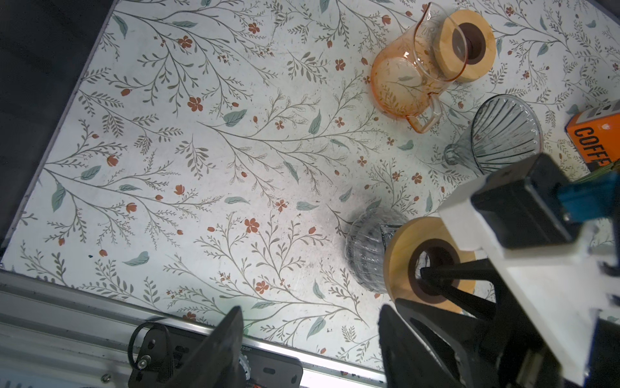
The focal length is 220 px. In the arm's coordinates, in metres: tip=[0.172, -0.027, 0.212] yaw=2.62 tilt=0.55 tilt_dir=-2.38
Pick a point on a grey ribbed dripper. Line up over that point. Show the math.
Grey ribbed dripper: pixel (503, 134)
Spot straight below the gripper: (282, 243)
Offset right in the image ≈ 0.301 m
Offset up in the image ≈ 0.140 m
Image right, in the arm's axes = (cos(yaw), sin(yaw)) = (cos(2.62), sin(2.62)) = (-0.867, 0.498)
Image up, in the arm's axes = (-sin(yaw), cos(yaw)) = (-0.498, -0.867)
Move = offset right * image right + offset up * image up = 0.301 * (-0.867, 0.498) + 0.140 * (-0.498, -0.867) = (-0.331, 0.029) m
Goal = tip + move = (0.172, -0.027) + (-0.331, 0.029) = (-0.159, 0.002) m
Distance to move = sqrt((-0.331)^2 + 0.029^2) = 0.332 m
Lined up before the move (within 0.02 m)? 0.332 >= 0.02, so no
